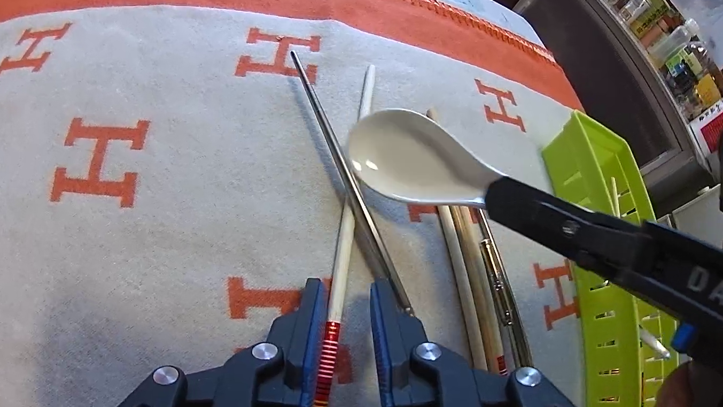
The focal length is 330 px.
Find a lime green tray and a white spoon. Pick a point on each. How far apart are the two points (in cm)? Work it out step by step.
Lime green tray: pixel (593, 171), depth ≈ 18.3 cm
White spoon: pixel (406, 156), depth ≈ 14.4 cm
Offset across the image ≈ 14.5 cm
Depth offset = 18.3 - 14.4 = 3.9 cm
Straight-line distance = sqrt(offset across the image^2 + depth offset^2) = sqrt(14.5^2 + 3.9^2) = 15.0 cm
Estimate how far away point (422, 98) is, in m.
0.205
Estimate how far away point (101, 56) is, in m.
0.137
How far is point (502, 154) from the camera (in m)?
0.214
